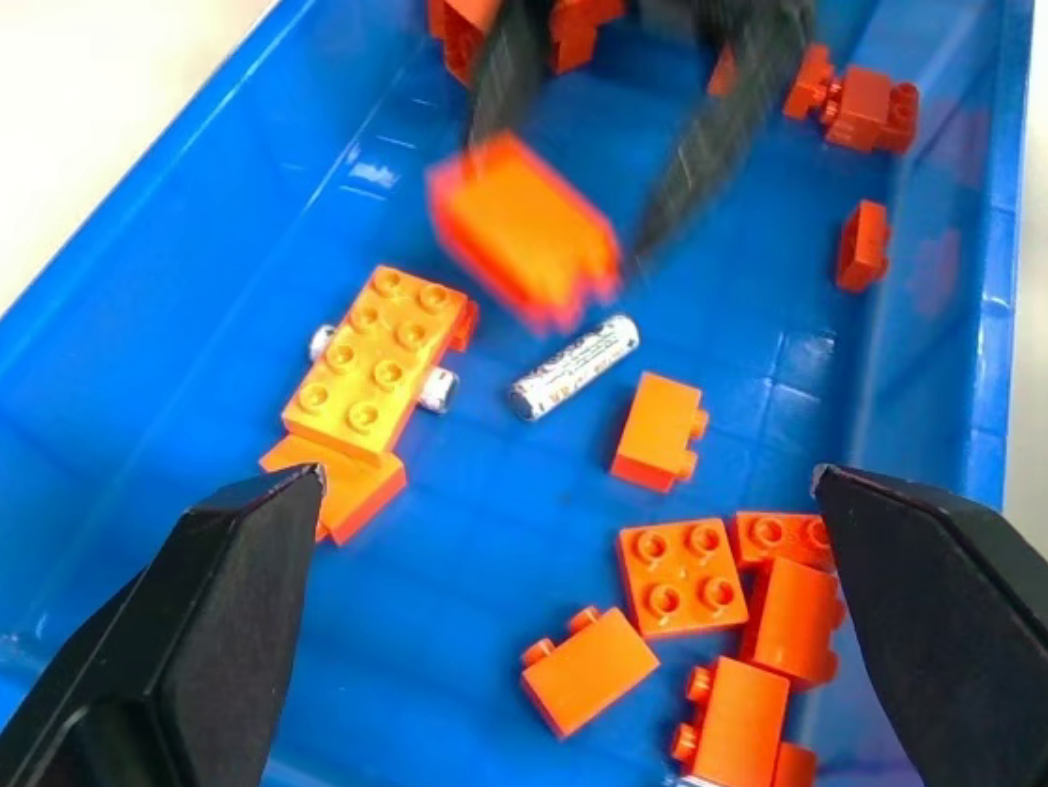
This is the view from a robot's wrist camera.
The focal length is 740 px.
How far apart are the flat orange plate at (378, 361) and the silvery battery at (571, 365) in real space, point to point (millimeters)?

About 56 mm.

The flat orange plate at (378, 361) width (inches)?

About 1.1 in.

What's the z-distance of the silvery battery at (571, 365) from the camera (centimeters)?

About 21.6 cm.

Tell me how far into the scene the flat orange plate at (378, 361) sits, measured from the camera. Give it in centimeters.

About 20.4 cm.

